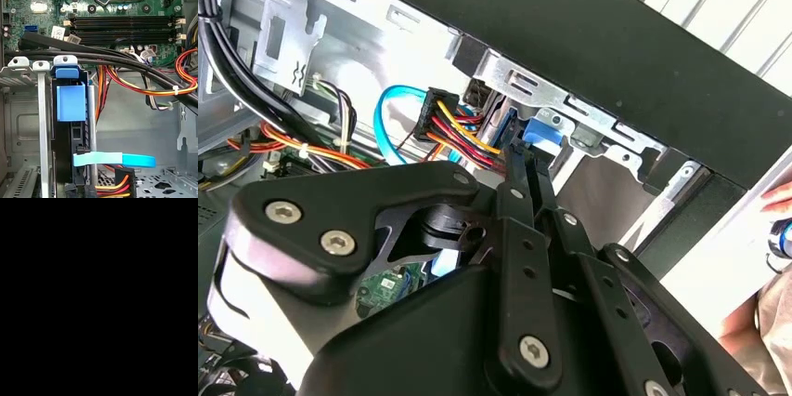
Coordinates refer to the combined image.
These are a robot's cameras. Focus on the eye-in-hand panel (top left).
1. How far back is the grey metal drive cage seen at (22, 130) relative to the disk seen at (71, 135), as seen by the camera?
A. 1.0 in
B. 5.3 in
C. 3.0 in
D. 1.7 in
B
2. Check whether the distance from the camera to the spot at pixel (165, 129) exceeds 28 in.
A. No
B. Yes
A
3. In the actual world, the grey metal drive cage seen at (22, 130) is how far from the disk seen at (71, 135)?
A. 6.3 in
B. 3.1 in
A
4. Nearer to camera: the spot at pixel (156, 94), or the spot at pixel (118, 178)?
A. the spot at pixel (156, 94)
B. the spot at pixel (118, 178)
B
